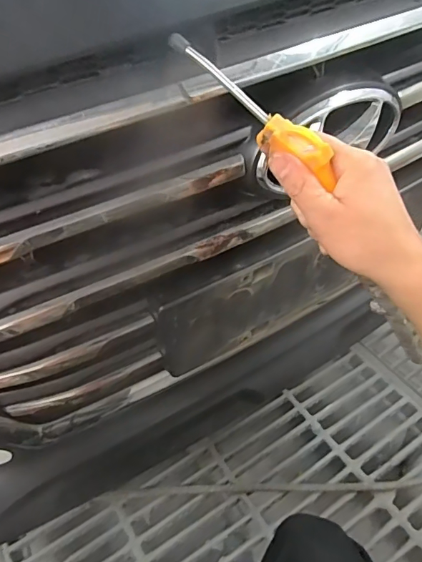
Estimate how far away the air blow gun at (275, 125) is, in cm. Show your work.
Edge pixels: (168, 41), (332, 160)
Real size ≈ 14.7 cm
Size in pixels = √((332 - 168)² + (160 - 41)²) = 203 px
Focal length ≈ 440 px
Distance from the camera = focal length · real size / size in pixels = 440 · 14.7 / 203 = 31.9 cm
